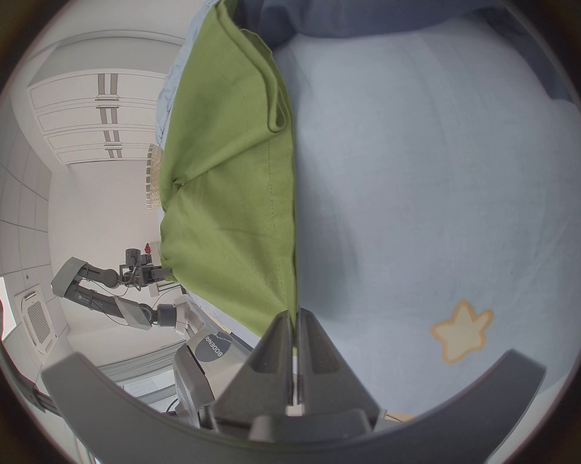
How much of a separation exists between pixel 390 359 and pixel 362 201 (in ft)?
0.329

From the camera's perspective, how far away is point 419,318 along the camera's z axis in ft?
0.200

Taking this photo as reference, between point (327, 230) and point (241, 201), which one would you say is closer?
point (327, 230)

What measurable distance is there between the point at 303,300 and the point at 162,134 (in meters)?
1.328

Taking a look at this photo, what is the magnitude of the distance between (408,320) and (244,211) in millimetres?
136

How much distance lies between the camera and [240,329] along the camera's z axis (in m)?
0.201

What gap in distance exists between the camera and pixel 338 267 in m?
0.090

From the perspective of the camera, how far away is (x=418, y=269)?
6.1 cm

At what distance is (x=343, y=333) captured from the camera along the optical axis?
0.093m

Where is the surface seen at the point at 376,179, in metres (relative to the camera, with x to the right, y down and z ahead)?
(0.043, -0.027, 0.070)

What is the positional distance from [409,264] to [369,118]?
7.7cm

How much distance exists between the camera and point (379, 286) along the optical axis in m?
0.075

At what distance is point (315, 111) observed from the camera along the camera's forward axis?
3.37 inches

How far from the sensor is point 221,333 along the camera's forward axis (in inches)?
10.57

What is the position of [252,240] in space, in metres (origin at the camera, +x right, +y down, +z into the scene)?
(-0.029, 0.006, 0.121)

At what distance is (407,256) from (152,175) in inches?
25.46

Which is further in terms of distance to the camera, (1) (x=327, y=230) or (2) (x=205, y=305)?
(2) (x=205, y=305)

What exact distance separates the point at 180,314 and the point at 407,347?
0.586 metres

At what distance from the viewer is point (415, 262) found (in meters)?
0.062

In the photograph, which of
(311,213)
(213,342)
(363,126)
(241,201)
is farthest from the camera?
(213,342)

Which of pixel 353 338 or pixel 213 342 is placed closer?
pixel 353 338

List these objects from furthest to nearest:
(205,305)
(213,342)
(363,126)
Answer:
(205,305) → (213,342) → (363,126)

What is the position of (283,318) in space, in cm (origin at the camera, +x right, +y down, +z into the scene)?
(-0.3, 4.8, 8.0)
